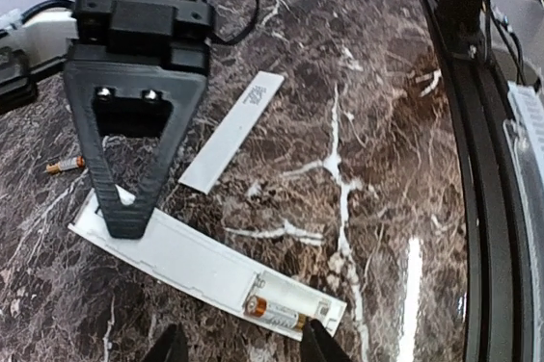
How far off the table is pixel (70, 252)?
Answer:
0.0 cm
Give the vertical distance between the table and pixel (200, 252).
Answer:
7.4 cm
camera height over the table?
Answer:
21.4 cm
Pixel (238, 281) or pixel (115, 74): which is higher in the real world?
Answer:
pixel (115, 74)
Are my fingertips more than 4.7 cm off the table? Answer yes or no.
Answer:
yes
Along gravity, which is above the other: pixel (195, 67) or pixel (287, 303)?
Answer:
pixel (195, 67)
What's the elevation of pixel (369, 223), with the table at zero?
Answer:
0.0 cm
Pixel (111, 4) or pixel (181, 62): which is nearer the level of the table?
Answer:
pixel (181, 62)
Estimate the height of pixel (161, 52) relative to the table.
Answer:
14.1 cm
